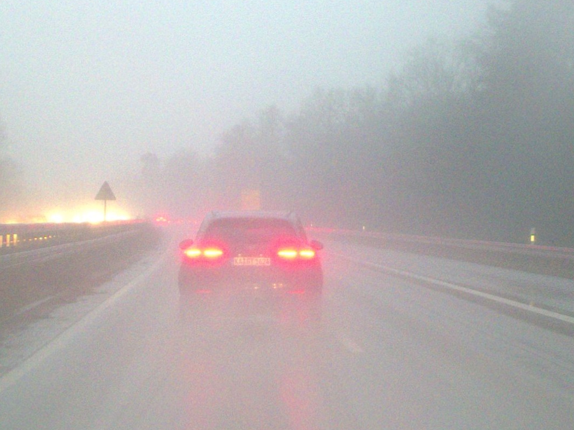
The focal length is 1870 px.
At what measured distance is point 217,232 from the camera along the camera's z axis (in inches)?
895

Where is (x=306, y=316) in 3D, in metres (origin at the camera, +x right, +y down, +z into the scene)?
(0.23, 1.22, 22.62)

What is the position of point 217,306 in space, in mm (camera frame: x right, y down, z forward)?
(-837, 1098, 22600)

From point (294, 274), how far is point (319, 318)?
618mm

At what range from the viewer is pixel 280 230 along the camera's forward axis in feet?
74.8

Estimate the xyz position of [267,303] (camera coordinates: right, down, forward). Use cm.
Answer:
(-24, 106, 2272)

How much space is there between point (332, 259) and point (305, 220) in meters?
0.58

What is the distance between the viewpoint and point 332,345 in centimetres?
2268

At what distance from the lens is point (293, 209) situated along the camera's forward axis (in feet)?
74.7

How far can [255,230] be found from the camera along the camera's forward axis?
892 inches

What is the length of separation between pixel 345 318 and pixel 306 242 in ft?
3.44

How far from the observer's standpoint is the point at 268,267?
2271 centimetres

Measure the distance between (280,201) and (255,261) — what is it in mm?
791

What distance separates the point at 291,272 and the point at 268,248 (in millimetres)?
400

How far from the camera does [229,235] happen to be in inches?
895

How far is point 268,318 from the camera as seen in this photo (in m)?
22.7

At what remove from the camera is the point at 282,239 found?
22.7 metres

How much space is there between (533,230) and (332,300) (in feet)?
119
